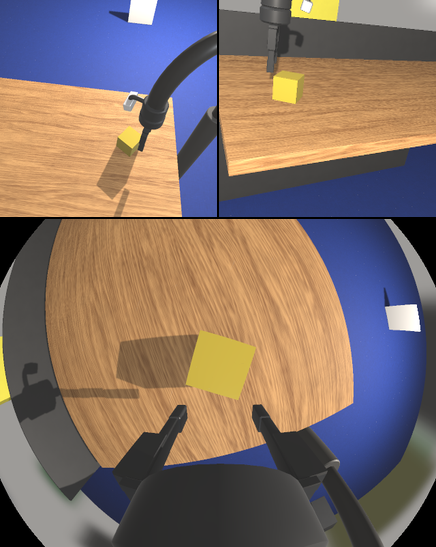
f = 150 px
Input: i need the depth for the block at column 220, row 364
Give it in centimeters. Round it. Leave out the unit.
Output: 16
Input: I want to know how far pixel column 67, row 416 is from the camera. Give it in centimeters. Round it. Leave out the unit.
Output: 29
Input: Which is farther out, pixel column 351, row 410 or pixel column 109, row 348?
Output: pixel column 351, row 410
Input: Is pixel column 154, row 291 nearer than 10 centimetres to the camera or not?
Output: no
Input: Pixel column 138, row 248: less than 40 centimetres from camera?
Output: yes
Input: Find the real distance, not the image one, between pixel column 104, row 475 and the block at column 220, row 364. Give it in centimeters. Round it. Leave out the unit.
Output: 262
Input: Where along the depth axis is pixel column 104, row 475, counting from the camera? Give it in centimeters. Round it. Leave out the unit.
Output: 148
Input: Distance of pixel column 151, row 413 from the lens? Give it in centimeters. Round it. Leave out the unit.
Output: 25
